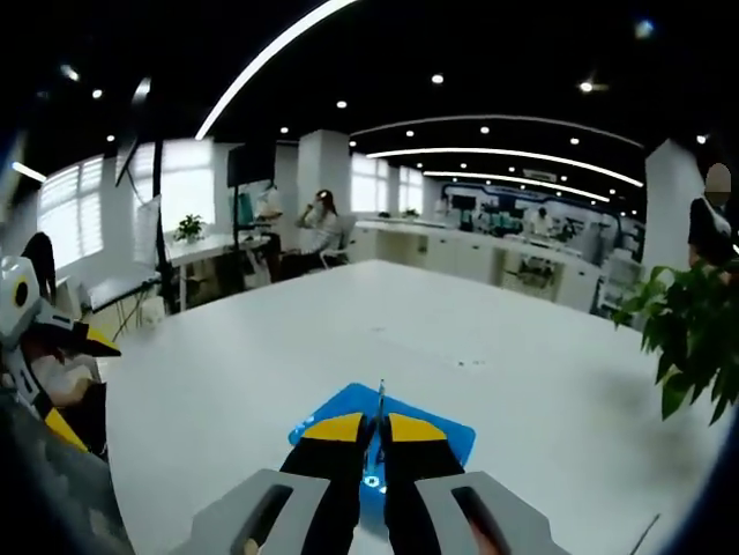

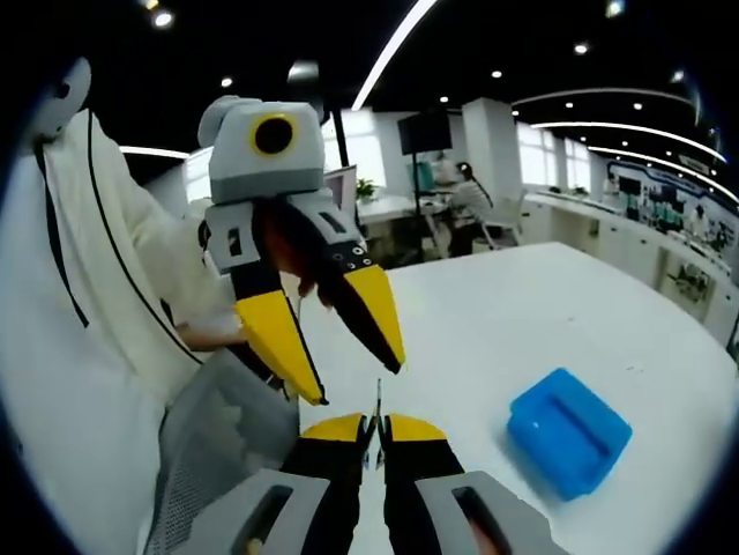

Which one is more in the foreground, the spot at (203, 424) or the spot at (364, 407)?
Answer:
spot at (203, 424)
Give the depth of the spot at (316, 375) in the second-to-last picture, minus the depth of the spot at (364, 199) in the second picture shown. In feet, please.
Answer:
-8.9
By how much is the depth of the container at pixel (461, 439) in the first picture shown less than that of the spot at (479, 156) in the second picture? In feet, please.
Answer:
10.6
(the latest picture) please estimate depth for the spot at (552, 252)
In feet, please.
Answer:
2.6
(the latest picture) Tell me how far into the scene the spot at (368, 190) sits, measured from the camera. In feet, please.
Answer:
10.0
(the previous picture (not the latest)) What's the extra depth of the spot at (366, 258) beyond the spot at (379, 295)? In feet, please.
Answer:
8.4
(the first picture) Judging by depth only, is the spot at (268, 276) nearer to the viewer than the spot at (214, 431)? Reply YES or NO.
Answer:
NO.
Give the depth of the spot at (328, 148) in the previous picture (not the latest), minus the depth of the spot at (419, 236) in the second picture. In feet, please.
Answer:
5.1
